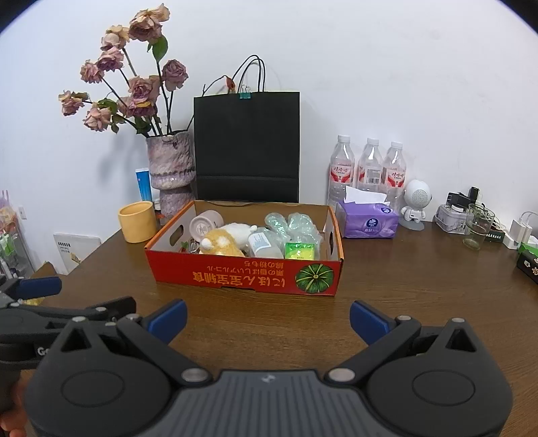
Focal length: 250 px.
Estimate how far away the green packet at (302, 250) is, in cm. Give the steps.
Actual size ≈ 5.0 cm
Opposite edges: (285, 250), (314, 251)
Size in pixels = √((314 − 285)² + (251 − 250)²) = 29 px
Depth = focal length × actual size / size in pixels = 250 × 5.0 / 29 = 43.1 cm
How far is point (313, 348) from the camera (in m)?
0.308
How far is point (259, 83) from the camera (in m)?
0.569
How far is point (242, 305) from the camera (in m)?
0.384
